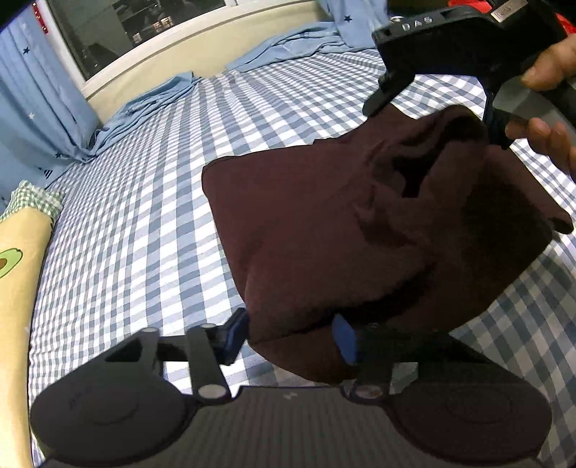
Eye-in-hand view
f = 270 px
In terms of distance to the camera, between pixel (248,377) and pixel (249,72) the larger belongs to pixel (249,72).
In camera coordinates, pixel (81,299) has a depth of 37.5cm.
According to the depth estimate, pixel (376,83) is 55.0cm from the camera.
